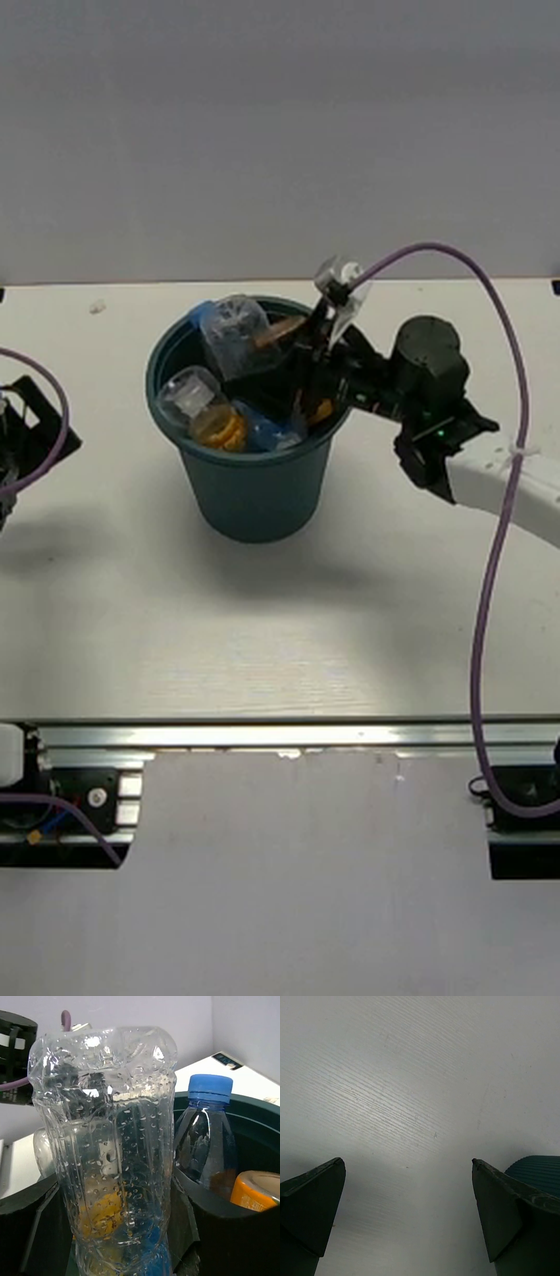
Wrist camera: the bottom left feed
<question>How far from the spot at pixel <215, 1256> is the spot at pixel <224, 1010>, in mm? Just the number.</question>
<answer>729</answer>
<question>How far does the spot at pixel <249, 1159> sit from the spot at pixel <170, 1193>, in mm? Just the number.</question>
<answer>127</answer>
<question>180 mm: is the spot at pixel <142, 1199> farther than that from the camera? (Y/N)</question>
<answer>N</answer>
